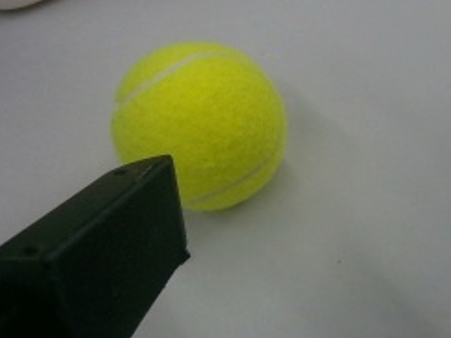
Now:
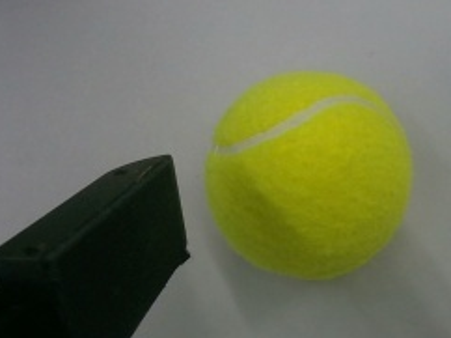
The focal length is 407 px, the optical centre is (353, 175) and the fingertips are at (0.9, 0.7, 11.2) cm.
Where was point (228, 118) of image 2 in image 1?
[125, 81]
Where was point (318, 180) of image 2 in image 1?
[193, 105]
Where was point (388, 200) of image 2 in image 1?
[256, 123]
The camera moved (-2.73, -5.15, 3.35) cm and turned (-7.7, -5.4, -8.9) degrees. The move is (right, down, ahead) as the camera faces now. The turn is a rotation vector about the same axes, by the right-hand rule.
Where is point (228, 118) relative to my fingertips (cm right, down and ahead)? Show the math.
Match in image 1: (125, 81)
Lens distortion: small
Without the rotation = (125, 81) rotated by (7.7, 5.4, 8.9) degrees = (185, -5)
Shift in y = -5 - 118 = -123 px
Pixels from centre = -5 - 175 = -180 px
Depth = (focal length * move down - pixels from centre * move ahead) / shift = (407 * (-5.15) - (-180) * 3.35) / (-123) = (-2096.05 - (-603)) / (-123) = -1493.05 / (-123) = 12.1 cm
Right of the camera = (x - centre x) * depth / focal length = (228 - 353) * 12.1 / 407 = -3.7 cm
Down from the camera = (y - centre y) * depth / focal length = (118 - 175) * 12.1 / 407 = -1.7 cm
From the fingertips = (right, down, depth) - fingertips = (-3.7, -1.7, 12.1) - (0.9, 0.7, 11.2) = (-4.6, -2.4, 0.9) cm
Between the fingers? no
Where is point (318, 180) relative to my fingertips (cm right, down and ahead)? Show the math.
Match in image 1: (193, 105)
Lens distortion: small
Without the rotation = (193, 105) rotated by (7.7, 5.4, 8.9) degrees = (248, 29)
Shift in y = 29 - 180 = -151 px
Pixels from centre = 29 - 175 = -146 px
Depth = (focal length * move down - pixels from centre * move ahead) / shift = (407 * (-5.15) - (-146) * 3.35) / (-151) = (-2096.05 - (-489.1)) / (-151) = -1606.95 / (-151) = 10.6 cm
Right of the camera = (x - centre x) * depth / focal length = (318 - 353) * 10.6 / 407 = -0.9 cm
Down from the camera = (y - centre y) * depth / focal length = (180 - 175) * 10.6 / 407 = 0.1 cm
From the fingertips = (right, down, depth) - fingertips = (-0.9, 0.1, 10.6) - (0.9, 0.7, 11.2) = (-1.8, -0.6, -0.6) cm
Between the fingers? yes
